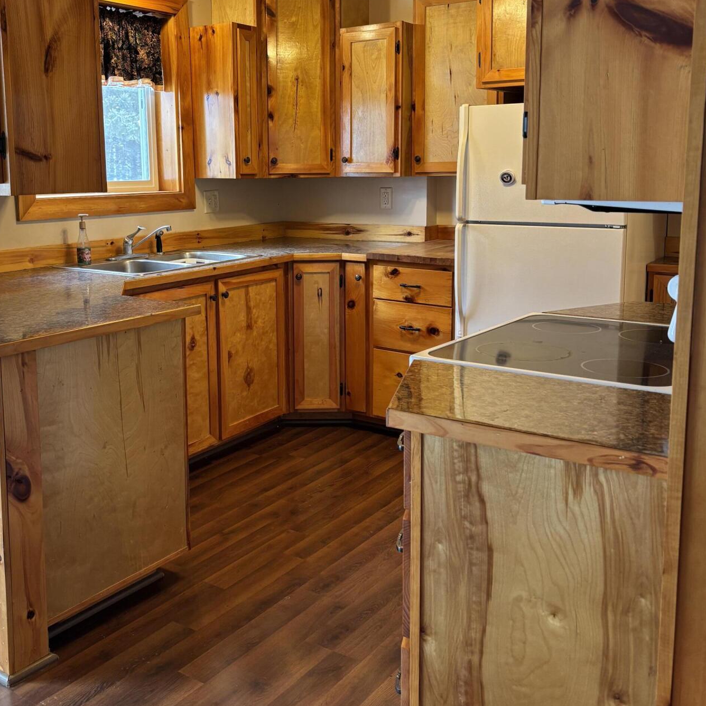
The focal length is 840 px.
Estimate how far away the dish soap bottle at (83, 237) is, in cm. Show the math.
Endpoints: (83, 213), (83, 265)
Real size ≈ 23.2 cm
Apparent size = 265 − 213 = 52 px
Distance from the camera = focal length × real size ÷ apparent size = 840 × 23.2 ÷ 52 = 374.8 cm
